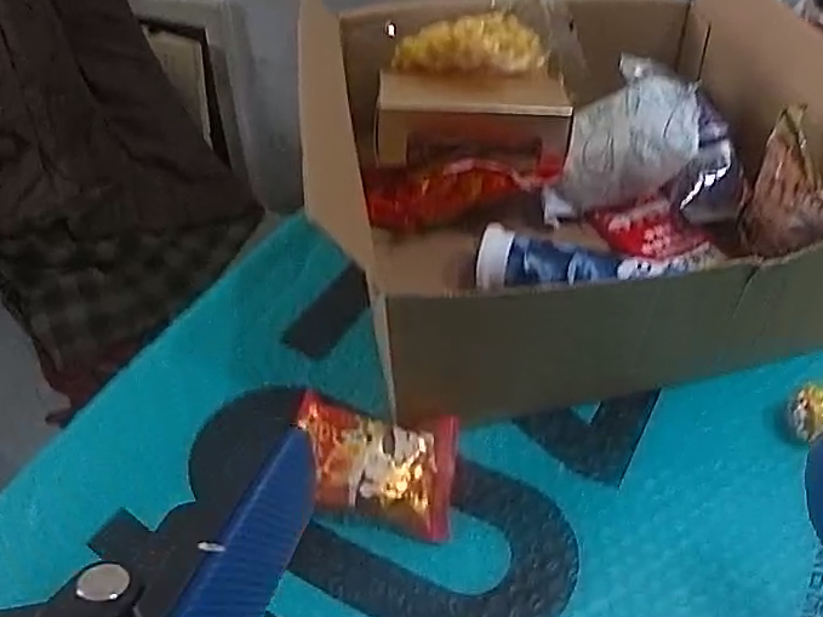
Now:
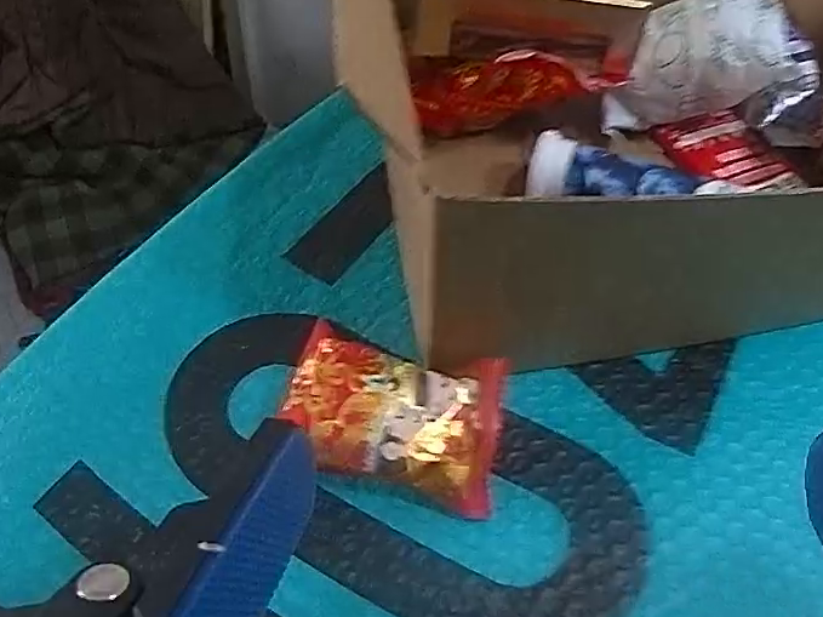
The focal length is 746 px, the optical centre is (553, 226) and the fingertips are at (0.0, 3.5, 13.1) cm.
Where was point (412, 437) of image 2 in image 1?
[383, 478]
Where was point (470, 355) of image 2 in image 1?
[429, 414]
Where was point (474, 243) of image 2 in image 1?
[421, 331]
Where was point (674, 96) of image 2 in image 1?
[602, 185]
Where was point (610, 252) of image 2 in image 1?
[539, 328]
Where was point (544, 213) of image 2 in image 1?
[480, 304]
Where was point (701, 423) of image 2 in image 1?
[624, 462]
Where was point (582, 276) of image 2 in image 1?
[518, 348]
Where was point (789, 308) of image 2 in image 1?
[706, 362]
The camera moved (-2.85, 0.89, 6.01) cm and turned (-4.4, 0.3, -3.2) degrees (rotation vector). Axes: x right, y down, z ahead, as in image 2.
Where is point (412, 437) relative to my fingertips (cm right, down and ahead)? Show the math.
In image 1: (383, 478)
Lens distortion: too large to triangulate
Estimated depth ~ 21.1 cm
Right of the camera ~ -4.2 cm
Down from the camera ~ 6.2 cm
From the fingertips = (right, down, depth) - fingertips = (-4.2, 6.2, 21.1) - (0.0, 3.5, 13.1) = (-4.2, 2.7, 8.0) cm
Would the fingertips close on that exact spot? no
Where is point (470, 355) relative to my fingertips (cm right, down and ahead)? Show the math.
In image 1: (429, 414)
Lens distortion: small
Without the rotation = (429, 414) rotated by (4.4, -0.3, 3.2) degrees = (418, 347)
Shift in x = 418 - 470 = -52 px
Pixels from centre = 418 - 553 = -135 px
Depth = (focal length * move right - pixels from centre * move ahead) / shift = (746 * (-2.85) - (-135) * 6.01) / (-52) = (-2126.1 - (-811.35)) / (-52) = -1314.75 / (-52) = 25.3 cm
Right of the camera = (x - centre x) * depth / focal length = (470 - 553) * 25.3 / 746 = -2.8 cm
Down from the camera = (y - centre y) * depth / focal length = (355 - 226) * 25.3 / 746 = 4.4 cm
From the fingertips = (right, down, depth) - fingertips = (-2.8, 4.4, 25.3) - (0.0, 3.5, 13.1) = (-2.8, 0.9, 12.2) cm
Would the fingertips close on that exact spot? no
